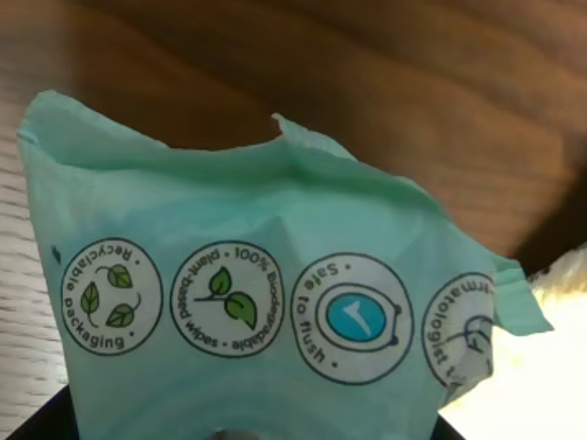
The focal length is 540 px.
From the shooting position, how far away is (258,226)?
0.07 metres

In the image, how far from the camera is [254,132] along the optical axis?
12.2 cm

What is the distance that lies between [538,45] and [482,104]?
18mm

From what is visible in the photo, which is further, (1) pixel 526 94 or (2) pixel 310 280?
(1) pixel 526 94

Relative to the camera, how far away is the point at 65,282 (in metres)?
0.07

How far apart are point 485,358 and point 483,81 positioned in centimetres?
8.4

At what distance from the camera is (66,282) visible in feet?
0.23

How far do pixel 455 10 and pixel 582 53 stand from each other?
36mm

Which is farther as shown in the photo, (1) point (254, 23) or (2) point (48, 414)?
(1) point (254, 23)

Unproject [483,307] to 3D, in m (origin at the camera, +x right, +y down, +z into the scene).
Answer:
(0.022, 0.010, 0.067)

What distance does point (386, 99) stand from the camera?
0.417 feet

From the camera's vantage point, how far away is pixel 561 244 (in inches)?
6.15

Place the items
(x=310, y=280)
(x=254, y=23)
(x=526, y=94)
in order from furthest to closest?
(x=526, y=94), (x=254, y=23), (x=310, y=280)

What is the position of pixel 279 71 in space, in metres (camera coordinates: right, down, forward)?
(-0.003, -0.033, 0.118)

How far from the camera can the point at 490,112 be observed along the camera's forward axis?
0.442 feet

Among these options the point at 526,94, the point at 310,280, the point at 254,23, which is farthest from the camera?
the point at 526,94

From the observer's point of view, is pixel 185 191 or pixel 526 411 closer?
pixel 185 191

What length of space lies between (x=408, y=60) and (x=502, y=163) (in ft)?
0.13

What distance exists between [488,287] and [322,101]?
68mm

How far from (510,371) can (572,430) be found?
2.3 centimetres

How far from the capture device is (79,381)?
0.222 ft

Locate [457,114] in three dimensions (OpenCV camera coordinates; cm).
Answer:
(3.9, -2.5, 13.3)

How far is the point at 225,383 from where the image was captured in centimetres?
6.8
